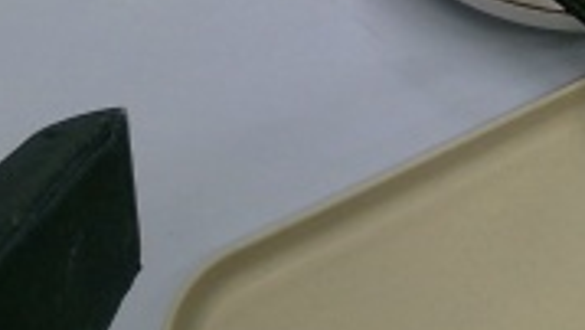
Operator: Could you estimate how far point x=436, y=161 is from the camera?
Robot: 26 centimeters
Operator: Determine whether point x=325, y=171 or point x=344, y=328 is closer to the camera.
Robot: point x=344, y=328
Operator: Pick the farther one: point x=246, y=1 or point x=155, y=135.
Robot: point x=246, y=1
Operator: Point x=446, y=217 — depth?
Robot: 25 centimeters
